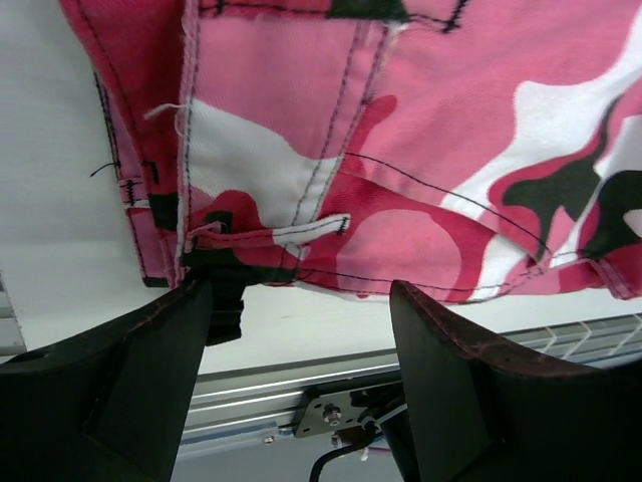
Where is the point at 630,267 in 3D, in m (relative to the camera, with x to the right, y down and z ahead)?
(0.206, 0.015, 0.253)

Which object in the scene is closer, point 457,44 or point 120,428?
point 120,428

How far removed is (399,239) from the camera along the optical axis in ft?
0.544

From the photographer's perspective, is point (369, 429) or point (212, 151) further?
point (369, 429)

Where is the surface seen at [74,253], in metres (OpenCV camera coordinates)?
(-0.097, 0.004, 0.158)

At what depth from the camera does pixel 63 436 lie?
6.6cm

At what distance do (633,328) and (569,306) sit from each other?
17.8 cm

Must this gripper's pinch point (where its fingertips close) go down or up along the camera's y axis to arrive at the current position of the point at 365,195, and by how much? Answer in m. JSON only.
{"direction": "up", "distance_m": 0.035}

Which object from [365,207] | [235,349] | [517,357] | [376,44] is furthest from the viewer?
[235,349]

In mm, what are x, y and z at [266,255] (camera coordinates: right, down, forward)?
(-17, 4, 146)

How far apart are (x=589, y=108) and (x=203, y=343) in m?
0.162

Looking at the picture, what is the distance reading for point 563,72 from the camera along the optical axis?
12.6 centimetres

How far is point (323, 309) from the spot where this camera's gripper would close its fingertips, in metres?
0.090

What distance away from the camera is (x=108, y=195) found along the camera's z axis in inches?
5.73

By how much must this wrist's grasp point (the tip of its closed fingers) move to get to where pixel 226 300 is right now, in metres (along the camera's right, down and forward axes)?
(-0.030, 0.006, 0.009)

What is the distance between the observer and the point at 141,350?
9.3 cm

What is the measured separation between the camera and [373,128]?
12.4 centimetres

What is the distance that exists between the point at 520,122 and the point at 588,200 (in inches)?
3.05

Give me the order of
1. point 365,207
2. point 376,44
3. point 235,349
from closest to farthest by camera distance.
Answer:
point 376,44 < point 365,207 < point 235,349

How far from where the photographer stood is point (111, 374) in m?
0.080

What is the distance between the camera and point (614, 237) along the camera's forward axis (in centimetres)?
24.5

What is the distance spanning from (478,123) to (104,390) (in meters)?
0.130

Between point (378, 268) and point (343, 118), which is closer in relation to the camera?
point (343, 118)

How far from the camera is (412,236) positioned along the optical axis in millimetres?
167

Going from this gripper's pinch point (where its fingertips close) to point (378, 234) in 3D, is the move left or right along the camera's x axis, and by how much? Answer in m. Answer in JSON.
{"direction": "right", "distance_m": 0.032}

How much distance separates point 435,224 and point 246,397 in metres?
0.190

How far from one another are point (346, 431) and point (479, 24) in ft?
1.143
